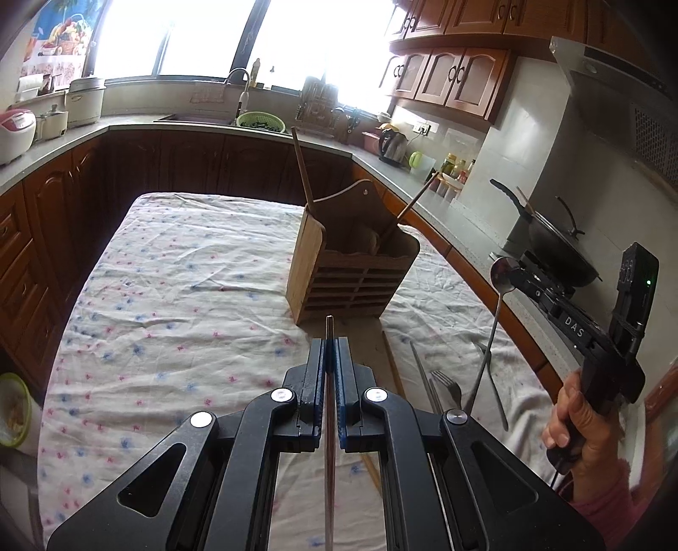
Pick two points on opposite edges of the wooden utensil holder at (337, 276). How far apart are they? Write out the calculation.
True size ≈ 17.7 cm
Edges: (345, 189), (357, 316)
Size in pixels = √((357 − 345)² + (316 − 189)²) = 128 px
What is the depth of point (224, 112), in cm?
144.3
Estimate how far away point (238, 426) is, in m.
0.060
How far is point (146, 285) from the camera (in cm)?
30.1
